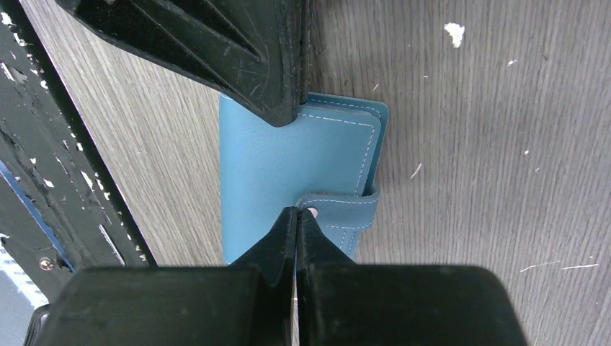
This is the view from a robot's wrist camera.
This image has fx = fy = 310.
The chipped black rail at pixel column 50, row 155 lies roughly 155 millimetres from the fingertips.
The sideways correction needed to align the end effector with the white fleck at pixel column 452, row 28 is 65 millimetres to the right.
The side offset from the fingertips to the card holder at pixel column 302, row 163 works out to 3 millimetres to the right.
